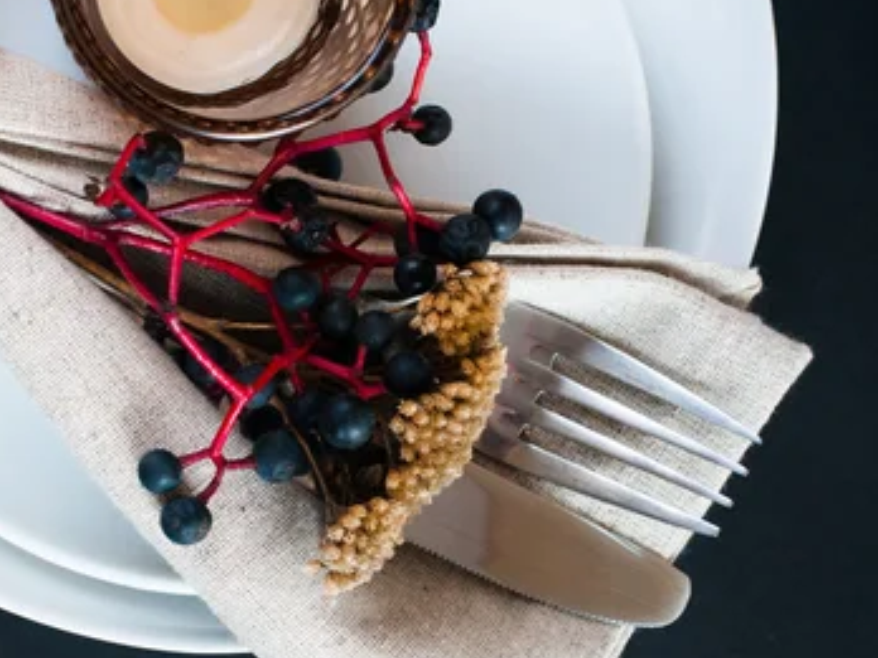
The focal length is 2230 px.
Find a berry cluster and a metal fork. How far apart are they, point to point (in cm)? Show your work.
Berry cluster: at (304, 301), depth ≈ 42.5 cm
Metal fork: at (553, 376), depth ≈ 45.2 cm
Difference in the image plane ≈ 5.2 cm
Depth difference = 45.2 − 42.5 = 2.7 cm
Total distance = √(difference in the image plane² + depth difference²) = √(5.2² + 2.7²) = 5.9 cm
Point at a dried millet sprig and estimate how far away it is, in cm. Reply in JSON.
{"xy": [427, 424], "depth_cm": 40.9}
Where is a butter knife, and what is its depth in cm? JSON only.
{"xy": [548, 553], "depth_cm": 45.9}
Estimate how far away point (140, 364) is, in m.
0.436
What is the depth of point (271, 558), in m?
0.444
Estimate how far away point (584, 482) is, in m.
0.464
